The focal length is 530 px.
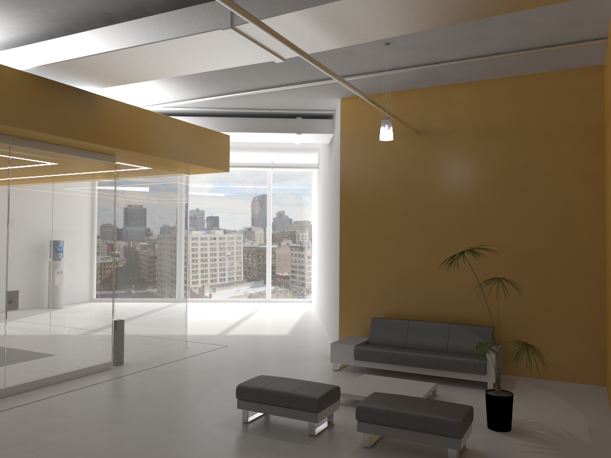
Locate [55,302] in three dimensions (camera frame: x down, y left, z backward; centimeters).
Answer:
(101, 343, -727)

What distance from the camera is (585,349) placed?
24.5 ft

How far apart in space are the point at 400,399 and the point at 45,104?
17.9ft

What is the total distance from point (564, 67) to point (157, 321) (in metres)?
7.48

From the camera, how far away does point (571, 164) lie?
759cm

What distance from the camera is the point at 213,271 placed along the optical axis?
1713cm

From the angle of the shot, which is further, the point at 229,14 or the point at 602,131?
the point at 602,131

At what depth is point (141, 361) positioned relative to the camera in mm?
8619

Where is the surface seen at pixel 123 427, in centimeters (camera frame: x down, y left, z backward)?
(209, 192, -556)

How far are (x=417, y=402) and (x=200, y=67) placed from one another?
4.42m

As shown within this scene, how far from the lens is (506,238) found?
26.2 feet

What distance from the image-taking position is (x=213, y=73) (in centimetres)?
799

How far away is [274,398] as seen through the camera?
5.51m

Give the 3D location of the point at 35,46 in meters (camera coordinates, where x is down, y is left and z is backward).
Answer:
(-2.20, 3.25, -6.36)

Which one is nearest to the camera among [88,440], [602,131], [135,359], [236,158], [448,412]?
[448,412]

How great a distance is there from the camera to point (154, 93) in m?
9.08

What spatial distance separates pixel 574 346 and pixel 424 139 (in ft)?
12.5

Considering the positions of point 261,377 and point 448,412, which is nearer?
point 448,412

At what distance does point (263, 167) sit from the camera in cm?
1463

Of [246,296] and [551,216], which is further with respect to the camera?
[246,296]

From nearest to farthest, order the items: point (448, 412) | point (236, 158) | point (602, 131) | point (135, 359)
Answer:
1. point (448, 412)
2. point (602, 131)
3. point (135, 359)
4. point (236, 158)

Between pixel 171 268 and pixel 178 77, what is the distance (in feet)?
10.7

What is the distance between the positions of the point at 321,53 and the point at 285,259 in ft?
35.1
